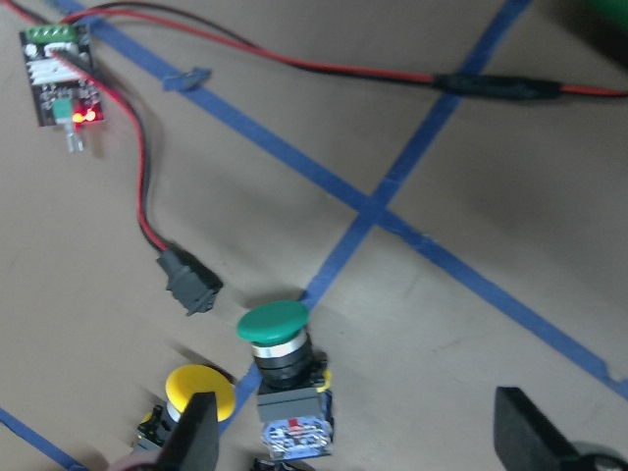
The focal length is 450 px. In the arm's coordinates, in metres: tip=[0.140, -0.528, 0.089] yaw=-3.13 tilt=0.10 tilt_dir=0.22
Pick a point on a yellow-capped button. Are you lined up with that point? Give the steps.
Yellow-capped button: pixel (188, 380)
Going straight down, the gripper lands at: (356, 318)
Error right in the picture ≈ -0.090 m
Error up in the picture ≈ -0.030 m
Picture right, in the arm's axes = (cos(yaw), sin(yaw)) = (cos(-3.13), sin(-3.13)) = (-1.000, -0.012)
Picture up, in the arm's axes = (-sin(yaw), cos(yaw)) = (0.012, -1.000)
Move = error right × picture right + error up × picture up = -0.090 × (-1.000, -0.012) + (-0.030) × (0.012, -1.000) = (0.090, 0.031) m
Target = tip + move = (0.140, -0.528) + (0.090, 0.031) = (0.230, -0.497) m
Length of the move = √(0.090² + 0.031²) = 0.095 m
Lined up (within 0.02 m)? 0.095 ≥ 0.02, so no
